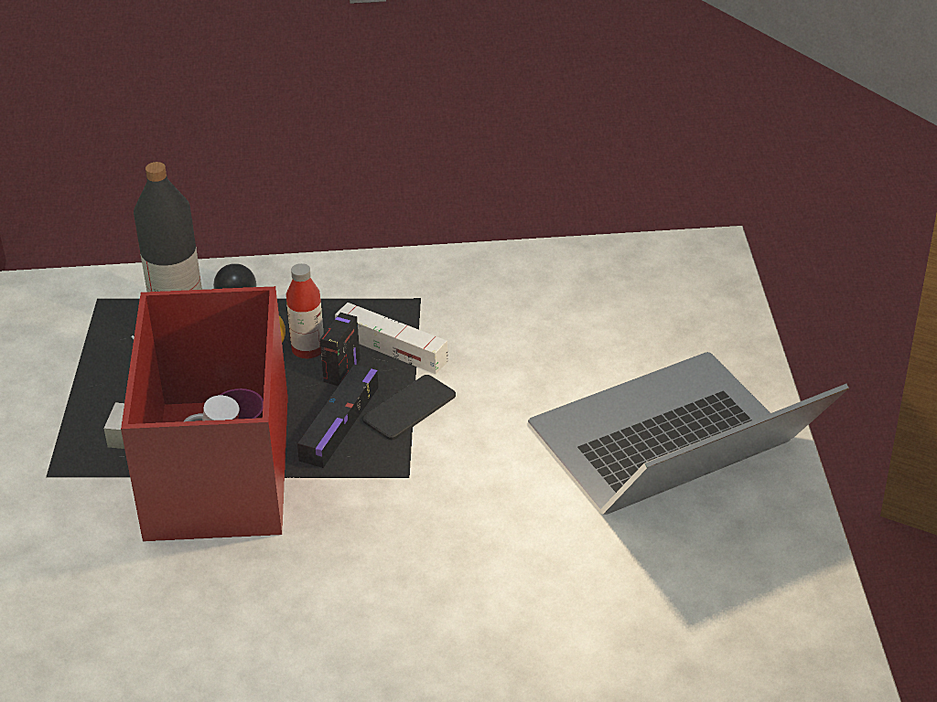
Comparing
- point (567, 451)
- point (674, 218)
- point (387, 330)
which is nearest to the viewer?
point (567, 451)

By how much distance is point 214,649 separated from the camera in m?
2.417

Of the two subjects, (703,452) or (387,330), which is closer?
(703,452)

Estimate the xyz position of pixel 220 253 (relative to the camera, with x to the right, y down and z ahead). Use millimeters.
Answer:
(-598, -235, 4325)

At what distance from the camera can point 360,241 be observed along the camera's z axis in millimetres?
4352

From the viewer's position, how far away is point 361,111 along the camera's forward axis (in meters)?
4.800

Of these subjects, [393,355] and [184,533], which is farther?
[393,355]

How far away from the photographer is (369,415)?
9.046 ft

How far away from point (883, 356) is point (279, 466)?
72.90 inches

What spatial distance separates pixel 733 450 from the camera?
2572 mm

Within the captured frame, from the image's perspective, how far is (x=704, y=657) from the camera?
239.1cm

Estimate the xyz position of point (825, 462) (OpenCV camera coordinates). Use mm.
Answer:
(745, 232, 3736)

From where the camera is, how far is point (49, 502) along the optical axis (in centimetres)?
263.7

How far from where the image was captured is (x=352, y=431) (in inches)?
107.93

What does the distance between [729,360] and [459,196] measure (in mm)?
1738

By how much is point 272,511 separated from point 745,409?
0.746 meters

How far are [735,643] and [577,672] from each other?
218mm

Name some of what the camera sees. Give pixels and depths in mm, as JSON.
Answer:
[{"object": "box", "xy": [398, 339], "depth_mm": 2841}, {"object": "phone", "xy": [409, 407], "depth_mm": 2770}]
